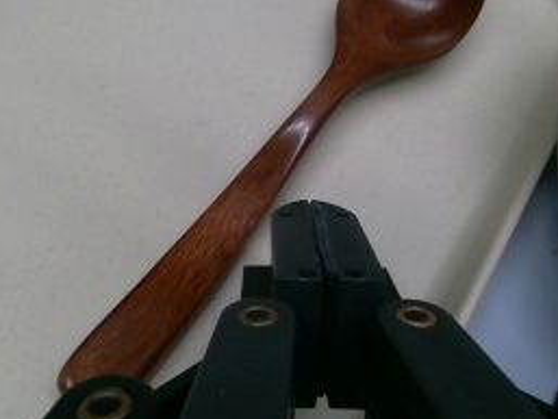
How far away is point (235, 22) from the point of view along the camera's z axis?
15.8 cm

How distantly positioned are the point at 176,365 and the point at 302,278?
0.149 ft

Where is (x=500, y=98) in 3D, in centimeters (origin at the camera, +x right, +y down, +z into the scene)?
(6.9, -3.4, 14.9)

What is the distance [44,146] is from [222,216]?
0.06 metres

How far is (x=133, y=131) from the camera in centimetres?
13.5

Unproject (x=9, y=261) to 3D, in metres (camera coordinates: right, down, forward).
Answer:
(-0.067, 0.013, 0.114)

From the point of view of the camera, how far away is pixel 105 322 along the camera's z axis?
106 millimetres

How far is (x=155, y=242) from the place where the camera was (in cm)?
11.9

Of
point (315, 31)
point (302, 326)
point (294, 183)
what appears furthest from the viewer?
point (315, 31)

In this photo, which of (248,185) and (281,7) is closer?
(248,185)

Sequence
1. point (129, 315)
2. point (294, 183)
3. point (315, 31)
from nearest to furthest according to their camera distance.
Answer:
point (129, 315) → point (294, 183) → point (315, 31)

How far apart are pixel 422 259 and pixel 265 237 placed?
4.0 cm

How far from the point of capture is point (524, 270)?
125mm

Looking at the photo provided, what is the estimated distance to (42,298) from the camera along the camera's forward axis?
0.11 m

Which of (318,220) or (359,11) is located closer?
(318,220)

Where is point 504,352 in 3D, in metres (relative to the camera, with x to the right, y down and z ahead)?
(0.055, 0.035, 0.114)

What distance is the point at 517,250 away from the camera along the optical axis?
0.13 m

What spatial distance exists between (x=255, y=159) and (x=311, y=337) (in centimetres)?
6.2

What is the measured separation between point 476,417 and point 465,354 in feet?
0.04

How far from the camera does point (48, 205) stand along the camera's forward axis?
12.2 centimetres

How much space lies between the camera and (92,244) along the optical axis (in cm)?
11.8

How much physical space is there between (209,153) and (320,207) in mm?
45
